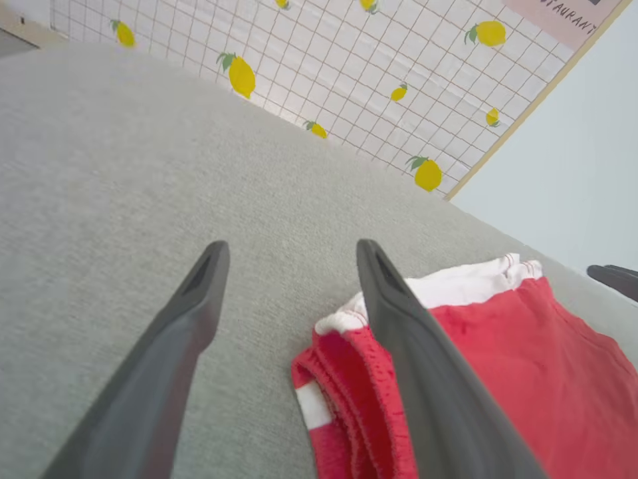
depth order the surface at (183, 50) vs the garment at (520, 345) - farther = the surface at (183, 50)
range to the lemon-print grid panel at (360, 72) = 0.794 metres
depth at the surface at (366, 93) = 0.825 metres
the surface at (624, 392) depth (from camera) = 0.259 metres
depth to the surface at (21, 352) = 0.122 metres
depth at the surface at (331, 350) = 0.164 metres
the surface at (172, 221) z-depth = 0.198 metres
